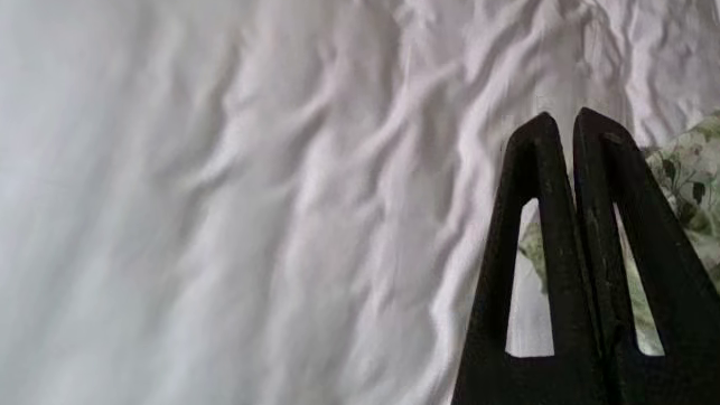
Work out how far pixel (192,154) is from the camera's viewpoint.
56.1cm

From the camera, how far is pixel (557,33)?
68.8cm

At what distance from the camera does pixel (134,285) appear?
52.0cm

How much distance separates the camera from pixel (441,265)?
57.9cm

